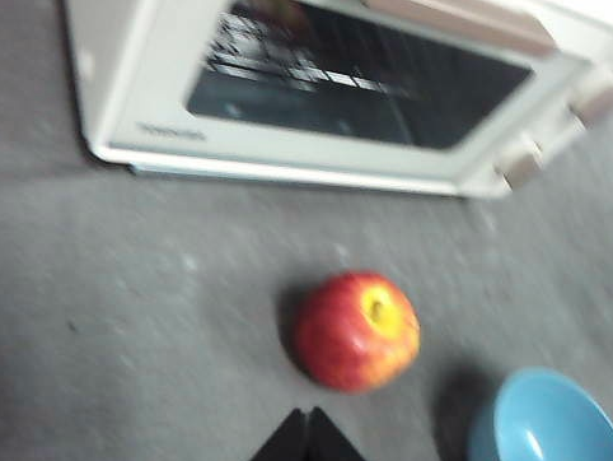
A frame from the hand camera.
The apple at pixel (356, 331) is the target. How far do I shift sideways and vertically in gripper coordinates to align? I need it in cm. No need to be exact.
right by 3 cm, then down by 7 cm
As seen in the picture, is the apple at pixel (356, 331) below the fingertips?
no
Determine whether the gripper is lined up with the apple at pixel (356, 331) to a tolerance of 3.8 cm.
no
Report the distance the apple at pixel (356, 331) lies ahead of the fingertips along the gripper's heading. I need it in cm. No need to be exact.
20 cm
